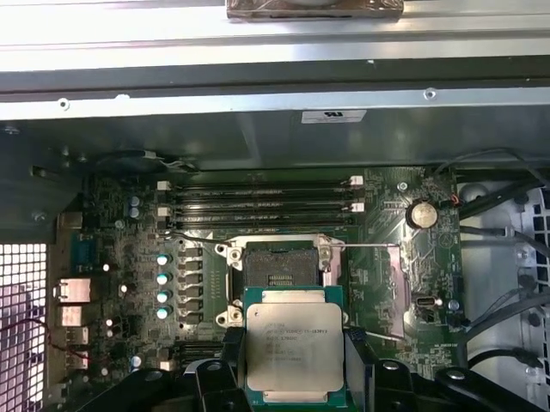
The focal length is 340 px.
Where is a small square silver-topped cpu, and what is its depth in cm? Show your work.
Position in the image: (295, 339)
Edge pixels: (294, 303), (294, 391)
Span in pixels = 391 - 303 = 88 px
Real span ~ 3.8 cm
Depth = focal length * real span / span in pixels = 340 * 3.8 / 88 = 14.7 cm
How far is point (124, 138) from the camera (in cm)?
19.9
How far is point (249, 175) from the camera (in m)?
0.276
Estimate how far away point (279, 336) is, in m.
0.153
